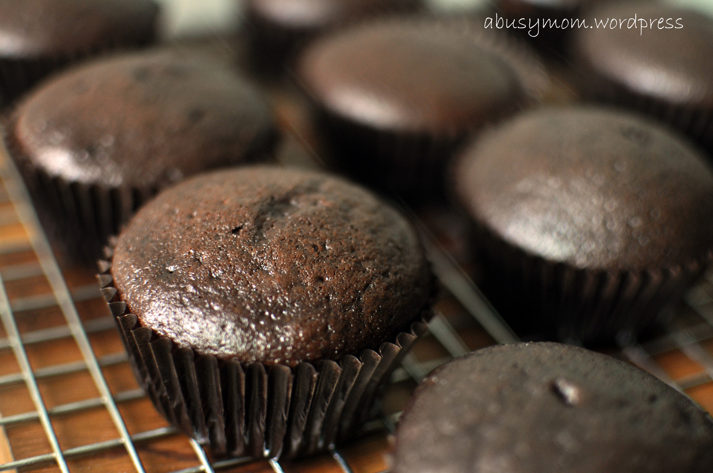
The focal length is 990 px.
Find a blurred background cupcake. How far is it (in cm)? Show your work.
Location: (132, 135)
Endpoints: (23, 172), (261, 94)
Size in the image = √((261 − 23)² + (172 − 94)²) = 250 px
Physical size ≈ 6.4 cm
Distance = focal length × physical size ÷ size in the image = 990 × 6.4 ÷ 250 = 25.3 cm
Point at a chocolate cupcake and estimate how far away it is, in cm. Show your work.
Location: (268, 306)
Endpoints: (114, 312), (430, 295)
Size in the image = √((430 − 114)² + (312 − 295)²) = 316 px
Physical size ≈ 6.7 cm
Distance = focal length × physical size ÷ size in the image = 990 × 6.7 ÷ 316 = 21.0 cm
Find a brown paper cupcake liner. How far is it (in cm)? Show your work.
Location: (255, 390)
Endpoints: (132, 368), (372, 410)
Size in the image = √((372 − 132)² + (410 − 368)²) = 244 px
Physical size ≈ 5.2 cm
Distance = focal length × physical size ÷ size in the image = 990 × 5.2 ÷ 244 = 21.1 cm
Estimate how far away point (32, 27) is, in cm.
29.8
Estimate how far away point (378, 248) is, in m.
0.214
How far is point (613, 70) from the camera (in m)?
0.315
